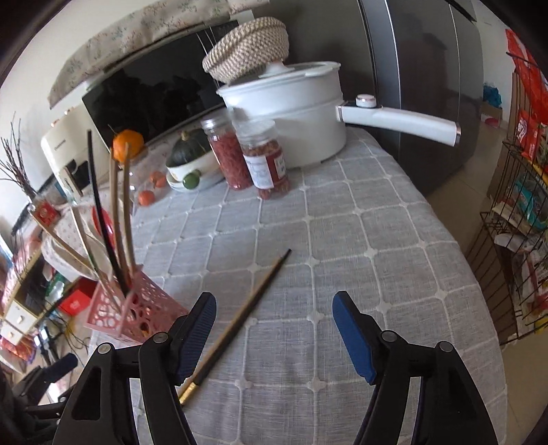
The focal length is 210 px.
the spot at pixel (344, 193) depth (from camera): 0.305 m
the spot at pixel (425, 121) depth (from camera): 0.217 m
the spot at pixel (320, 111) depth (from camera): 0.284 m
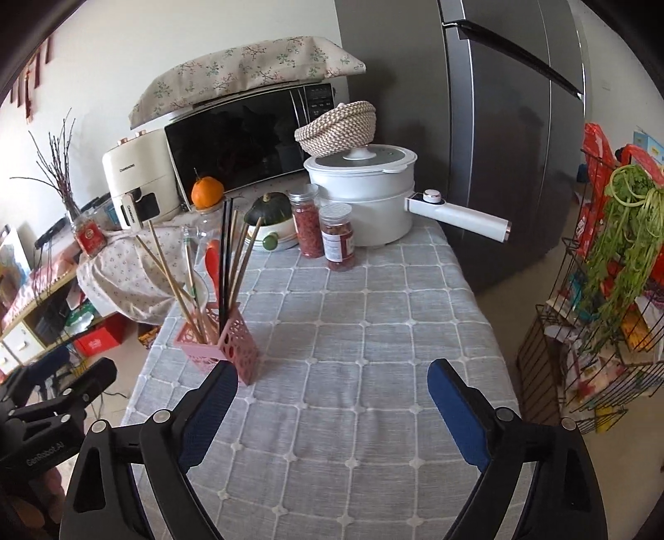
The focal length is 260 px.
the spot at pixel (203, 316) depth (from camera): 0.316 m
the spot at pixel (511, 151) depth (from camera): 0.459 m
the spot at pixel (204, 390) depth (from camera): 0.084 m
